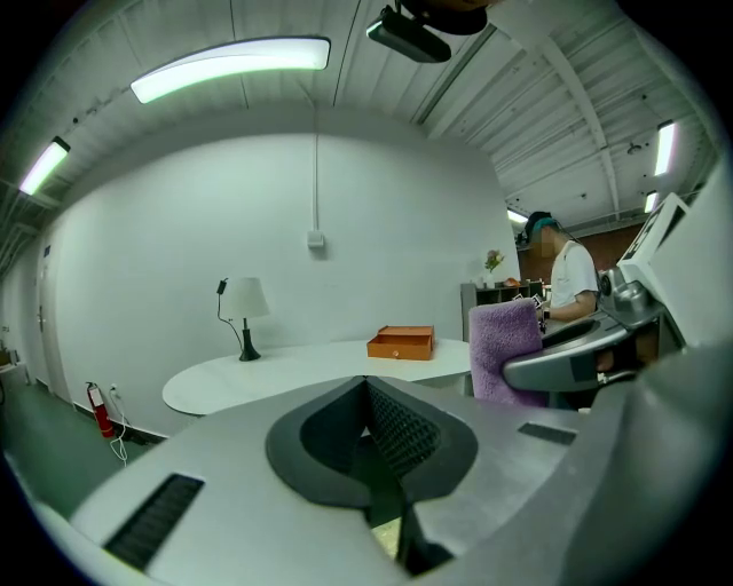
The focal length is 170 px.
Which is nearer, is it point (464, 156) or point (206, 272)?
point (206, 272)

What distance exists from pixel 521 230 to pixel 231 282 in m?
4.299

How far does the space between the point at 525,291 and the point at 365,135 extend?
192.8 cm

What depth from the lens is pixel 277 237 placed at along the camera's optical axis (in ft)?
2.879

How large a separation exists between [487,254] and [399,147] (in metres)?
1.157

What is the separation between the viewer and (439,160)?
1.231 m

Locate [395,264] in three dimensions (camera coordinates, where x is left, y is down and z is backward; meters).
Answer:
(-0.196, -0.177, -1.054)

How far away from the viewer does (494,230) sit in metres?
1.350

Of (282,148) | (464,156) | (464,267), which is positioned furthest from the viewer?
(464,156)

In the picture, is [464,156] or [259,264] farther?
[464,156]

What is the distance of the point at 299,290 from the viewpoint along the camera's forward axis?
2.957 feet

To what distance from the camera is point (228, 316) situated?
0.603 meters

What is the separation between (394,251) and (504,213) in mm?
1456

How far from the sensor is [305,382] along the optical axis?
1.562ft

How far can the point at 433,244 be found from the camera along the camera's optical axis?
114.1 centimetres

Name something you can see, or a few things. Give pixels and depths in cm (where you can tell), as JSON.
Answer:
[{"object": "orange box", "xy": [401, 342]}, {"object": "cloth", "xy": [503, 351], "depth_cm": 12.0}, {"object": "lamp", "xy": [243, 306], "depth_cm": 62.1}]

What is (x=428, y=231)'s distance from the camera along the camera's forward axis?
1137 millimetres

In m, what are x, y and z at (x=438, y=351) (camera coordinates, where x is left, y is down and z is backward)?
(-0.297, 0.236, -0.646)
